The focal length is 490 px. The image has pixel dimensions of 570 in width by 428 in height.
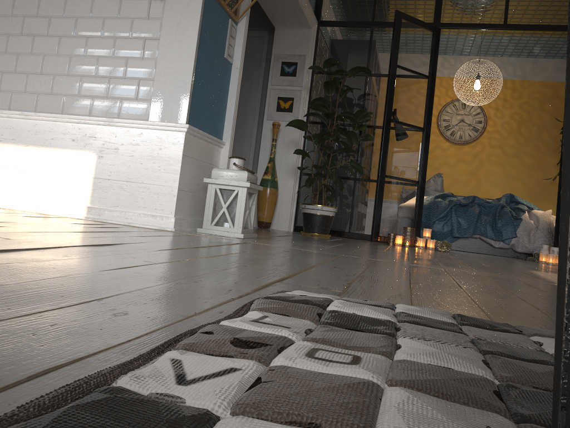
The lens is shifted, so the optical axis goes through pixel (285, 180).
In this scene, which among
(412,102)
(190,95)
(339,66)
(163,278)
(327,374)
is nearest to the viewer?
(327,374)

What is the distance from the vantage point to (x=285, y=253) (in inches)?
83.1

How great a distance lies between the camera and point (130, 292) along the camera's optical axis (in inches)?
32.8

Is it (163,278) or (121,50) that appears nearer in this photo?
(163,278)

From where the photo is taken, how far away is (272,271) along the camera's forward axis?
4.44ft

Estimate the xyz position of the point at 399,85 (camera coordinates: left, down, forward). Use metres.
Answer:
(-1.15, -0.95, 4.93)

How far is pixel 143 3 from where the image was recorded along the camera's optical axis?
9.42 feet

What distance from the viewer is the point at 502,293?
153 cm

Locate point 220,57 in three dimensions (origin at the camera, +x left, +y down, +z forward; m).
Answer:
(0.41, -0.78, 3.13)

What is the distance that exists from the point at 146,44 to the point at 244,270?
1974mm

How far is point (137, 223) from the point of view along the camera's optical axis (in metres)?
2.75

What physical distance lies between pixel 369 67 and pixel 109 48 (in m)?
3.19

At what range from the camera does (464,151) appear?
759 cm

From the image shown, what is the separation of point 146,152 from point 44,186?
69 centimetres

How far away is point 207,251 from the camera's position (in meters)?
1.79

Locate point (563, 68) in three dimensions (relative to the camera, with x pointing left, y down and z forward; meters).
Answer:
(-4.16, -1.67, 7.37)

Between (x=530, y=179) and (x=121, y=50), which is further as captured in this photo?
(x=530, y=179)

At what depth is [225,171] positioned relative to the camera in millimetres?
2905

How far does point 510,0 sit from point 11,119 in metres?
4.74

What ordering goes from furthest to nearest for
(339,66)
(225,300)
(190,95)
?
(339,66)
(190,95)
(225,300)

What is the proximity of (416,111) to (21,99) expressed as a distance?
360 centimetres

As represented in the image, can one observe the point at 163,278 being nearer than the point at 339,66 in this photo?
Yes

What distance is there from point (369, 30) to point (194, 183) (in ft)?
10.9
